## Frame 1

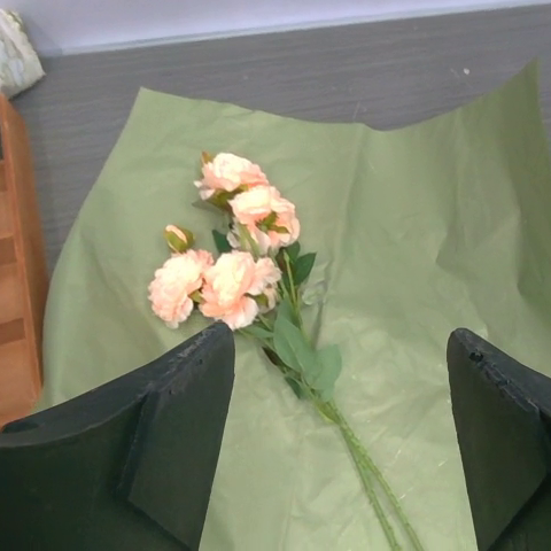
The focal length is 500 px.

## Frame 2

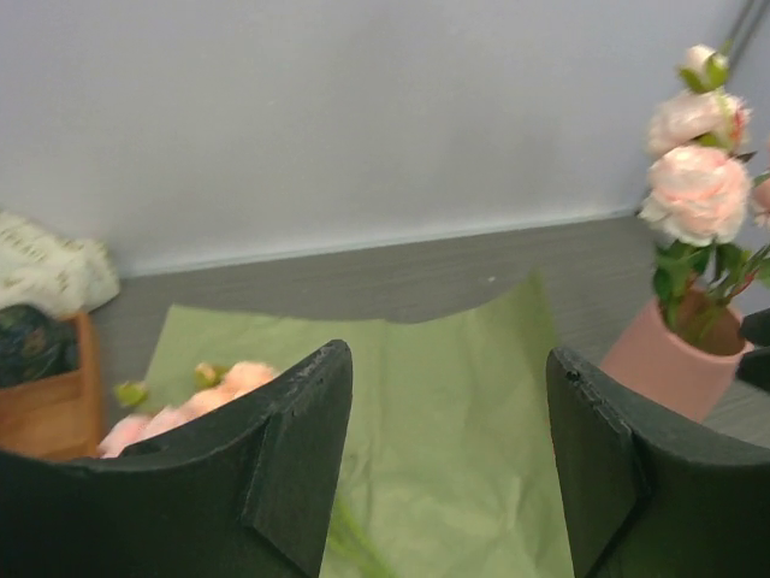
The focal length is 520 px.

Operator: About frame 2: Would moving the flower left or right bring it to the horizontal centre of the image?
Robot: left
